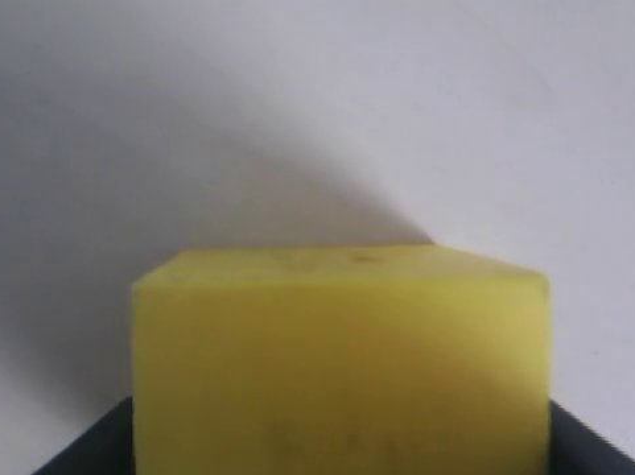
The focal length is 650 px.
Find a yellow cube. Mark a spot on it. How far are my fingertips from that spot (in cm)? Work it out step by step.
Where the fingertips would meet: at (332, 442), depth ≈ 12.0 cm
Yellow cube: at (342, 403), depth ≈ 8.8 cm
Forward = object depth - fingertip depth = 8.8 - 12.0 = -3.2 cm
Right of the fingertips ≈ 0.1 cm
Down from the fingertips ≈ -1.4 cm
Distance = sqrt(forward^2 + right^2 + down^2) = sqrt((-3.2)^2 + 0.1^2 + (-1.4)^2) = 3.5 cm
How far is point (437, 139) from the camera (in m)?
0.153
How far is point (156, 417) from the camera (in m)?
0.087
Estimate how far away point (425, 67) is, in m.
0.151
